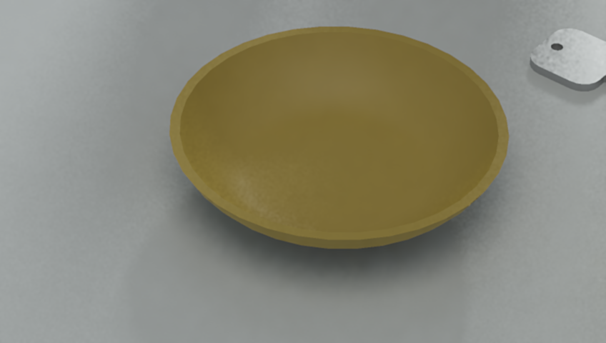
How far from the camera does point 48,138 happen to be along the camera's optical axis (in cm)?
60.2

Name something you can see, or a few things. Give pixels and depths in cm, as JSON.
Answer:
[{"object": "bowl", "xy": [339, 136], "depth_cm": 59.8}]

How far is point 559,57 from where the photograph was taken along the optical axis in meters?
0.63

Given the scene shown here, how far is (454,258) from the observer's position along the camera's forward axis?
56.4 cm

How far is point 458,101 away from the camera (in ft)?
1.95

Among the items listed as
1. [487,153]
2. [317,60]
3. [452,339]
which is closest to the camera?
[452,339]

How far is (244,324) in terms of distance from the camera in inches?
21.35

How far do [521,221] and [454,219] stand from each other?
0.02 m

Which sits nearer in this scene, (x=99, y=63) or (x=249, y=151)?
(x=249, y=151)

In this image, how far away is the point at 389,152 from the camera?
593 mm

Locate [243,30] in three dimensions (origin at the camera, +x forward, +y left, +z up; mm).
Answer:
(645, 19, 46)

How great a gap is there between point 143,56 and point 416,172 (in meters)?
0.10

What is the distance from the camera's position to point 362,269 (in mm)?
560

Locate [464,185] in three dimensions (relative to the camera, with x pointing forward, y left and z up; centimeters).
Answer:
(57.1, -4.6, -0.4)

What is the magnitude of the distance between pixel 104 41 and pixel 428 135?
114 millimetres

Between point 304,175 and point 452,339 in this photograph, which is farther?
point 304,175

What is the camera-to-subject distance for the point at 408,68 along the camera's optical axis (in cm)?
60.7

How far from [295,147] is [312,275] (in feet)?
0.17
